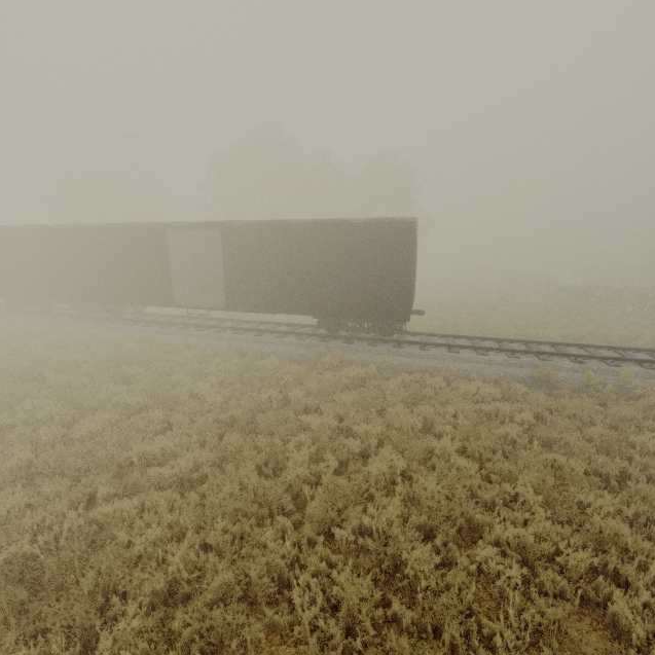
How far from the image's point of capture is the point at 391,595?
13.9 ft

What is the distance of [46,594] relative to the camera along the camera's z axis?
4341 millimetres

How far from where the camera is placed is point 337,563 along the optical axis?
4719 mm

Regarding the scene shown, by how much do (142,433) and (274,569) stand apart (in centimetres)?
507

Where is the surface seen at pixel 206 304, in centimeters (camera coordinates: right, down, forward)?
(-565, -107, 1535)

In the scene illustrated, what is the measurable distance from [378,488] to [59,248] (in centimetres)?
1906

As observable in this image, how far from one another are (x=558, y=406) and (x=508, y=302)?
1750cm

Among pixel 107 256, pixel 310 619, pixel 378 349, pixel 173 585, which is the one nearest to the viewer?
pixel 310 619

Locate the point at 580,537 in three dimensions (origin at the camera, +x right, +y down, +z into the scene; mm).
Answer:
(3807, 3151, 4949)

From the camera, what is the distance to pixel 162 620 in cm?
414

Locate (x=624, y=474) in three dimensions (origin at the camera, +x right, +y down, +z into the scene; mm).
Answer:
(5955, 2939, 6585)

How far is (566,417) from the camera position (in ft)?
27.5

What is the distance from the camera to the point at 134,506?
5432 millimetres

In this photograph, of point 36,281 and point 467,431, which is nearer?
point 467,431

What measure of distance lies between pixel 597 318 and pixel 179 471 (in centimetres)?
2294

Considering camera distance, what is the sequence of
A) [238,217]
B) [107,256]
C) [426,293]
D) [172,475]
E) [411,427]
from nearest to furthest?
[172,475] < [411,427] < [107,256] < [426,293] < [238,217]

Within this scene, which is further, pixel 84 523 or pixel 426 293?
pixel 426 293

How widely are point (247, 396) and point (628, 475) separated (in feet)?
29.0

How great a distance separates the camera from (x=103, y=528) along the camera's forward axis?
518cm

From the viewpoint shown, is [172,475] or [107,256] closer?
[172,475]

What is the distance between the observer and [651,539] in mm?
5275
